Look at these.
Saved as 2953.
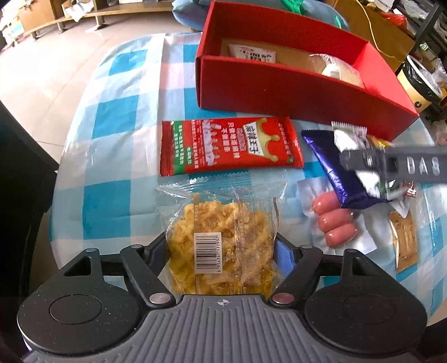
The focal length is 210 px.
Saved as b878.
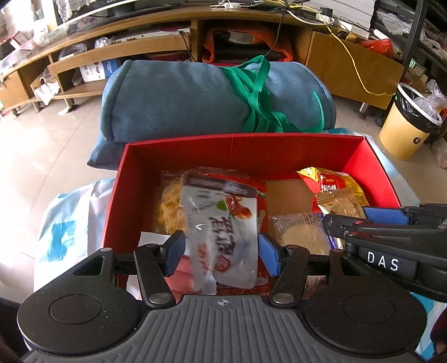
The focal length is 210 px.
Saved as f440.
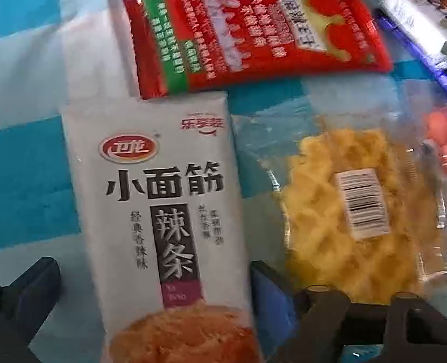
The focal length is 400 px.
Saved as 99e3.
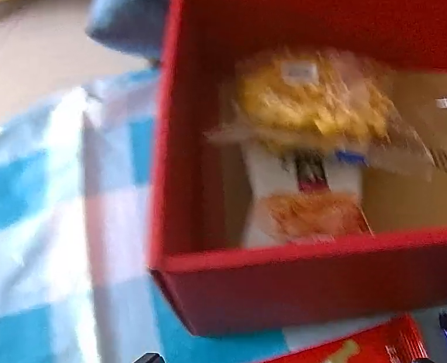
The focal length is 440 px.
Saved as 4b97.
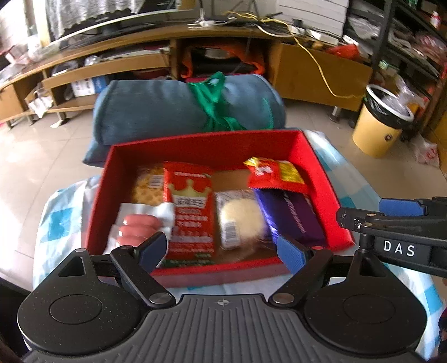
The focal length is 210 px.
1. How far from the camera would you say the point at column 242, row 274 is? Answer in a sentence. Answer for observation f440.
The point at column 242, row 274 has a depth from the camera of 0.140 metres.
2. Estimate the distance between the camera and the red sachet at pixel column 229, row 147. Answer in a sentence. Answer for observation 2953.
The distance between the lens and the red sachet at pixel column 229, row 147 is 0.188 metres.
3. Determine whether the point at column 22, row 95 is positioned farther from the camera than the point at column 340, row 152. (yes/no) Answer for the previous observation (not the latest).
Yes
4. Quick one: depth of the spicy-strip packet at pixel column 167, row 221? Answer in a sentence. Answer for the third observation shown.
From where the picture was taken, the spicy-strip packet at pixel column 167, row 221 is about 0.141 metres away.
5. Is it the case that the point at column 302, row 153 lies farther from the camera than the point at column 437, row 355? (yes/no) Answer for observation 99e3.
Yes
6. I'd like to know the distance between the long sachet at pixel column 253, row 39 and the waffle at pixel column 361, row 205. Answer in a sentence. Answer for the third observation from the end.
As the crow flies, the long sachet at pixel column 253, row 39 to the waffle at pixel column 361, row 205 is 0.091 metres.
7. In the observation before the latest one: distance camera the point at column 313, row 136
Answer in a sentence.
The depth at the point at column 313, row 136 is 0.195 metres.
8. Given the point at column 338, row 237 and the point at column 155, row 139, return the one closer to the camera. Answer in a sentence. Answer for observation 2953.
When the point at column 338, row 237 and the point at column 155, row 139 are compared by distance to the camera, the closer is the point at column 338, row 237.
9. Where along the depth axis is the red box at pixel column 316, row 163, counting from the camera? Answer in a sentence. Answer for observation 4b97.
The red box at pixel column 316, row 163 sits 0.249 metres from the camera.
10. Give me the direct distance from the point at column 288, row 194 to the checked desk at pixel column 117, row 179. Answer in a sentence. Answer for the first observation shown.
The direct distance between the point at column 288, row 194 and the checked desk at pixel column 117, row 179 works out to 0.161 metres.
